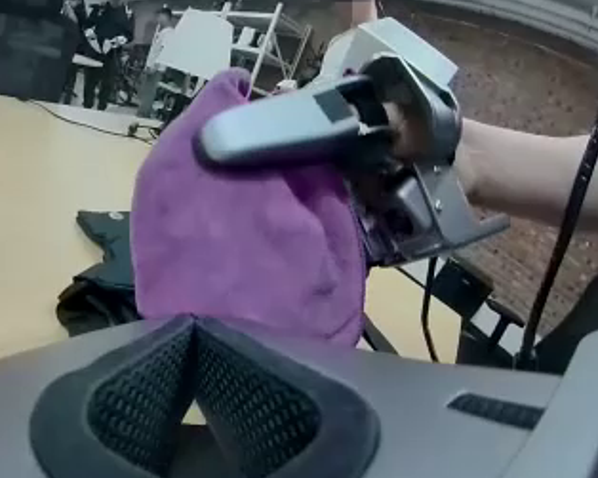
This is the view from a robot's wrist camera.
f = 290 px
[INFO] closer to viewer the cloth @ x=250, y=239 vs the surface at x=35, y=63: The cloth @ x=250, y=239.
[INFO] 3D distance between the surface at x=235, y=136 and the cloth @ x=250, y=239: 0.045 m.
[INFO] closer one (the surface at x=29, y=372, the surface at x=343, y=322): The surface at x=29, y=372.
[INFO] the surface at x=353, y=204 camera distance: 0.156 m.
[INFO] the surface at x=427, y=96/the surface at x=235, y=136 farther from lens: The surface at x=427, y=96.
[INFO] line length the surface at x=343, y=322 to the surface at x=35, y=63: 0.943 m.
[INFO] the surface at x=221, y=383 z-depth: 0.095 m.
